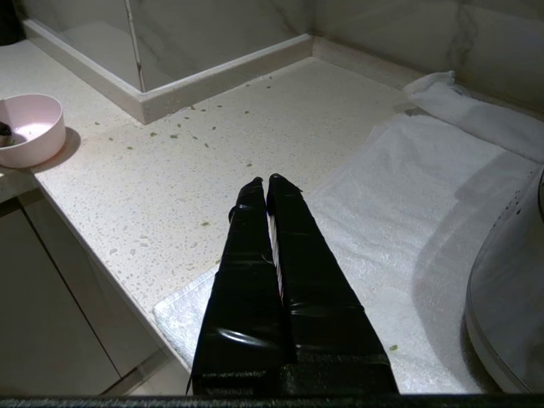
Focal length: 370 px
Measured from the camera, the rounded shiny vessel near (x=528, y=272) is 23.2 cm away.
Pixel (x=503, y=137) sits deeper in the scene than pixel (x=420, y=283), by 14.7 cm.
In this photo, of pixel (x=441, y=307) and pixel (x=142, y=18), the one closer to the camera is pixel (x=441, y=307).
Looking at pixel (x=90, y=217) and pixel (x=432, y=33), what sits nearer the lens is pixel (x=90, y=217).
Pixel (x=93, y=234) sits 38.3 cm from the camera.
